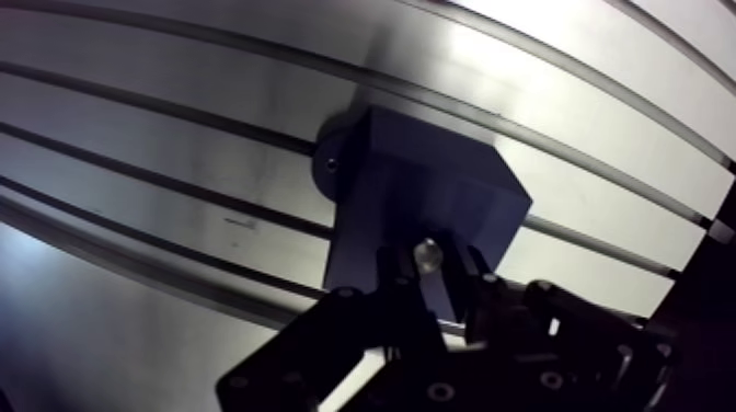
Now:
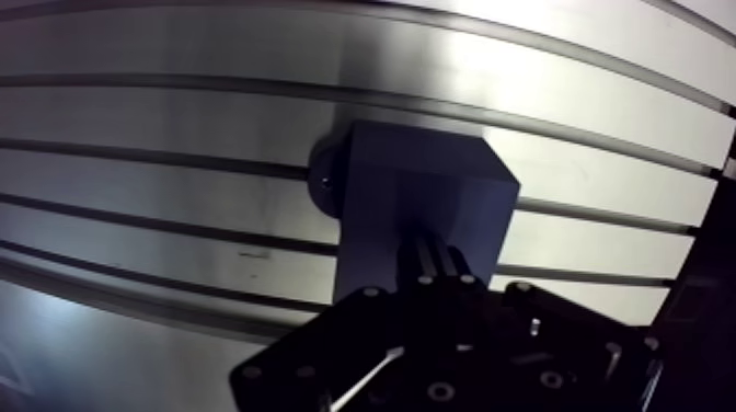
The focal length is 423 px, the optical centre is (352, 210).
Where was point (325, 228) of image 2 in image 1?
[321, 208]
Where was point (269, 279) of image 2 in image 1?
[252, 251]
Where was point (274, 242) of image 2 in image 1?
[265, 214]
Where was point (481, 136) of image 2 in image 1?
[492, 143]
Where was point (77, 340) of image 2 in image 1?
[41, 283]
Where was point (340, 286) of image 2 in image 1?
[331, 272]
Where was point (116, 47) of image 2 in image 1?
out of view
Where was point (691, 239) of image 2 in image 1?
[671, 282]
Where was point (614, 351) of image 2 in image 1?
on the gripper
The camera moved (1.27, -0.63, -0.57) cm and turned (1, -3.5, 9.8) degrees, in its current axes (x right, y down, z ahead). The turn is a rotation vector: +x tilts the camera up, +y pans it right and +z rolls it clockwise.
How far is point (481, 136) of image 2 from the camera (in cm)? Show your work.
Match in image 1: (492, 143)
Lens distortion: too large to triangulate
Depth by eye ~ 23.1 cm
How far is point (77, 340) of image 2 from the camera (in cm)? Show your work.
Match in image 1: (41, 283)
Lens distortion: too large to triangulate
Depth by eye ~ 31.4 cm
